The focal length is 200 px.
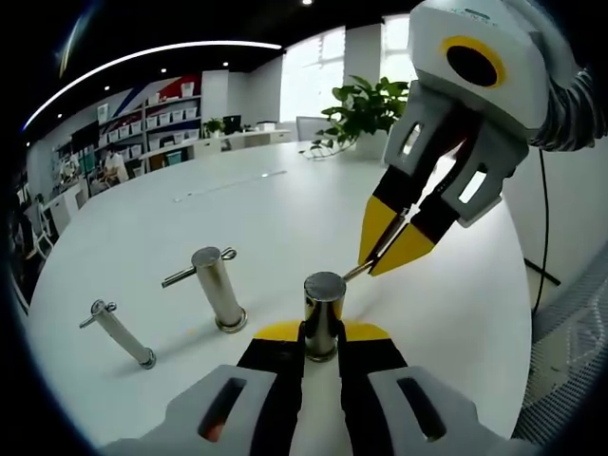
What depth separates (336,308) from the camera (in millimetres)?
93

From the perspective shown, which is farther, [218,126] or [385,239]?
[218,126]

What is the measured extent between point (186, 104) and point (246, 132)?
93.30 inches

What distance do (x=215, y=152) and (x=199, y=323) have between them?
2.79 meters

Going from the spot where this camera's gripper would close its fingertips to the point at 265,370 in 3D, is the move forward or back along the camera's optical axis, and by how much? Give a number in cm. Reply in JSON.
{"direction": "back", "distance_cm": 5.7}

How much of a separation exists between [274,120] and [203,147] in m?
2.46

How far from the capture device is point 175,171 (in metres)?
0.60

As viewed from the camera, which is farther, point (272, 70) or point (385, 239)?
point (272, 70)

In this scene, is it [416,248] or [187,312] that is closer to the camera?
[416,248]

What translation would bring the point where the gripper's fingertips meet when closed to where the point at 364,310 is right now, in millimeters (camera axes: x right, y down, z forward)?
(35, 4, 36)

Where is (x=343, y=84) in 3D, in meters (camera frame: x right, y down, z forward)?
(0.398, -2.232, 2.415)

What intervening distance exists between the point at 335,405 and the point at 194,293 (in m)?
0.15

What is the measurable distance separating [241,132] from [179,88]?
2675 mm

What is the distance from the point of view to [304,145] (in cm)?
103.8

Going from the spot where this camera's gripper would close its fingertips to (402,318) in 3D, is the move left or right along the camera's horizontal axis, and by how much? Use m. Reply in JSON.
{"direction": "right", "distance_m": 0.066}

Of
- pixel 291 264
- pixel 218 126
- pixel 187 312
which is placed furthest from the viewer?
pixel 218 126

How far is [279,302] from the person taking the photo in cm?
15.7

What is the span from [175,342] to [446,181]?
0.21 m

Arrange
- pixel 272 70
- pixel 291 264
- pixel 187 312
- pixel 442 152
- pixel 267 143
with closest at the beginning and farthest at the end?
pixel 442 152 → pixel 187 312 → pixel 291 264 → pixel 267 143 → pixel 272 70

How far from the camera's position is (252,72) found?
408.4 centimetres

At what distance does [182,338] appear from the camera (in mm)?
113

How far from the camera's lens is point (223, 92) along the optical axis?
12.736 feet

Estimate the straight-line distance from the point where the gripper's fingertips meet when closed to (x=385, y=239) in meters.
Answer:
0.07

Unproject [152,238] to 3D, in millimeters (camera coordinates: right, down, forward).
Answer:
(-242, 9, 223)

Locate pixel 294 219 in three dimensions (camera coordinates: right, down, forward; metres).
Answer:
(-0.032, -0.018, 0.280)

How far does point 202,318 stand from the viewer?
0.13 metres

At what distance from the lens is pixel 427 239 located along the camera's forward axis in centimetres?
10.0
